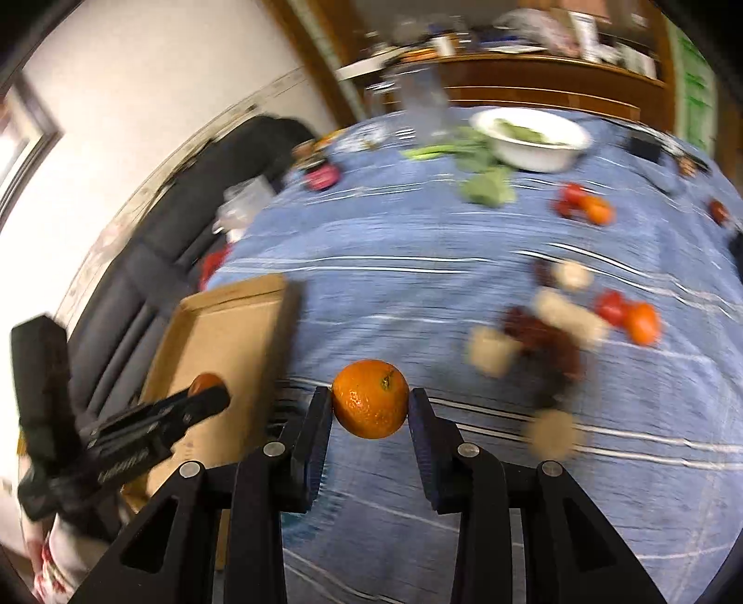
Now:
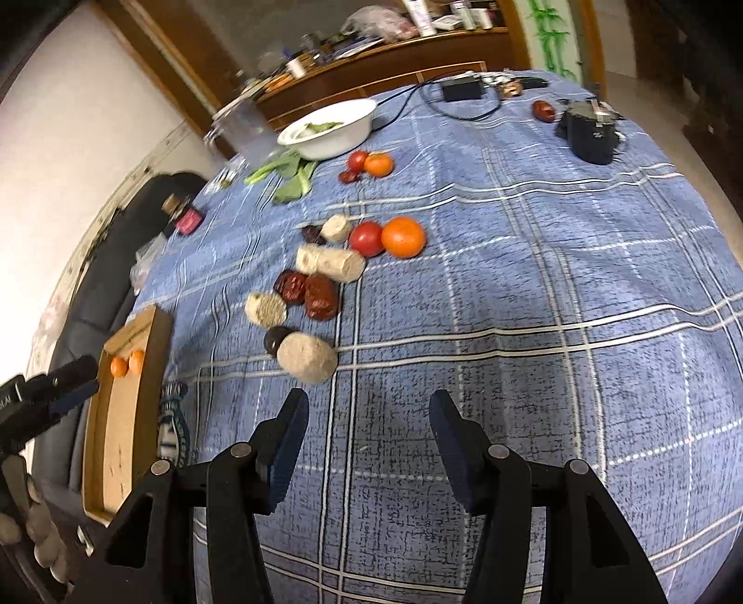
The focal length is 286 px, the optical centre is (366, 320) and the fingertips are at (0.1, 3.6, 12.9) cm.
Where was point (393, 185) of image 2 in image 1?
[618, 247]
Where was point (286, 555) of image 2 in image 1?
out of view
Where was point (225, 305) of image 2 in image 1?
[413, 316]
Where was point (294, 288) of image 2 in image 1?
[538, 340]
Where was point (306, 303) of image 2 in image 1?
[549, 362]
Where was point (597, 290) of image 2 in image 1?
out of view
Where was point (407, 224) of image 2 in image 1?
[651, 310]
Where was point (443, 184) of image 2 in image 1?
[663, 270]
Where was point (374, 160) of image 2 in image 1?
[597, 205]
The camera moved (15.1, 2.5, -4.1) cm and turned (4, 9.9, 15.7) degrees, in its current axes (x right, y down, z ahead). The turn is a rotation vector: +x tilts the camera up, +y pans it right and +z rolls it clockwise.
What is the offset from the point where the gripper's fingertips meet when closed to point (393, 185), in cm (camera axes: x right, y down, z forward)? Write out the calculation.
Match in image 1: (618, 247)
Lens distortion: too large to triangulate
Depth by eye ≈ 26.8 cm
Right of the camera ≈ 2.7 cm
Down from the camera ≈ -13.9 cm
From the fingertips = (right, down, depth) - fingertips = (2.7, -13.9, 26.8) - (0.1, 3.6, 12.9) = (2.6, -17.5, 13.9) cm
Would the fingertips close on that exact spot? no
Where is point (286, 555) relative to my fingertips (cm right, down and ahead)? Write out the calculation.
Match in image 1: out of view, so can't triangulate
Depth by eye ≈ 14.1 cm
Right of the camera ≈ -5.5 cm
Down from the camera ≈ 16.2 cm
From the fingertips = (right, down, depth) - fingertips = (-5.5, 16.2, 14.1) - (0.1, 3.6, 12.9) = (-5.6, 12.6, 1.2) cm
Would the fingertips close on that exact spot? no
